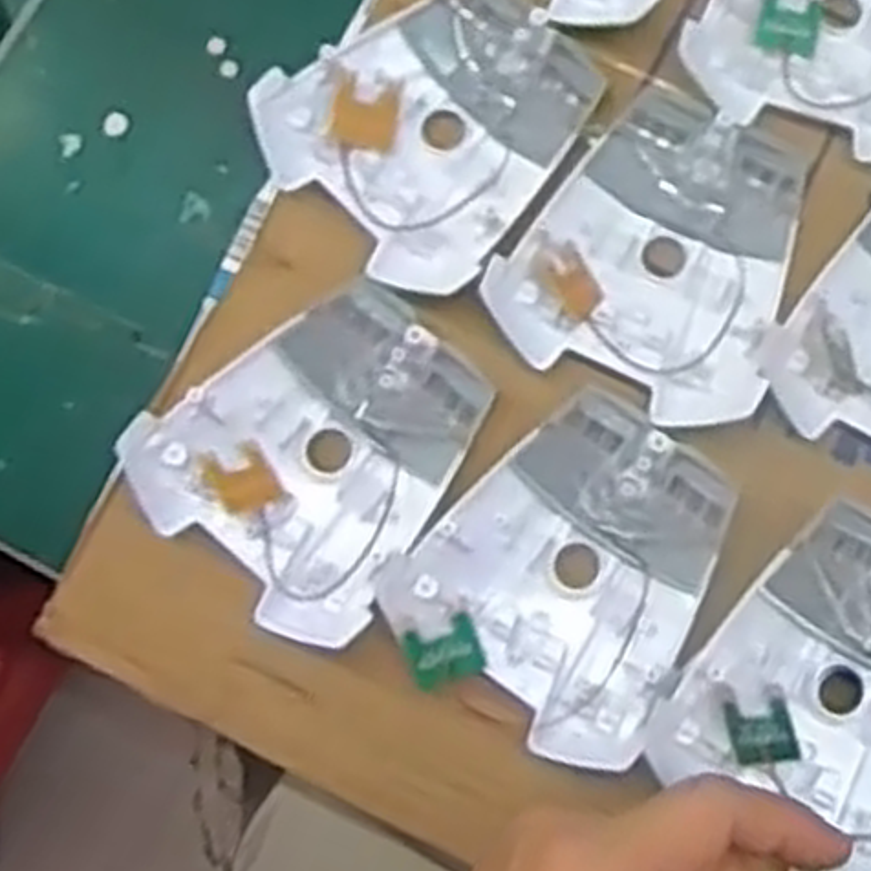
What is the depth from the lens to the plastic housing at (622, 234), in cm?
50.4
